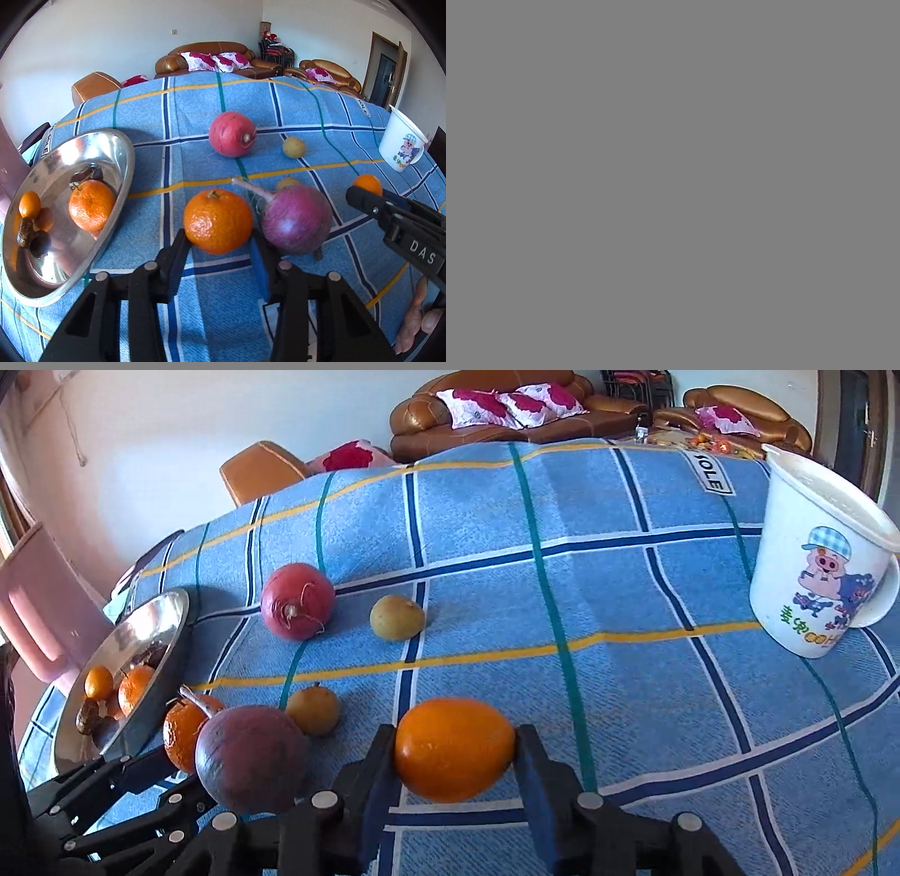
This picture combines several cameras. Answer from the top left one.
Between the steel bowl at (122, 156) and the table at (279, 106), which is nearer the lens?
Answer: the steel bowl
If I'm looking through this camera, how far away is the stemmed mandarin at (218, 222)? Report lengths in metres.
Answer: 0.095 metres
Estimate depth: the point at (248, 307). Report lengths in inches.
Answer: 3.6 inches
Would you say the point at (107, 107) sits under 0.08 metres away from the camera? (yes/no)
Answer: no
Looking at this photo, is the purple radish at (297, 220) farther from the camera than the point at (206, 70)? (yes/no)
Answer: no
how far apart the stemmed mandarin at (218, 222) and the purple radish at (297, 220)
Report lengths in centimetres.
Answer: 4.4 centimetres
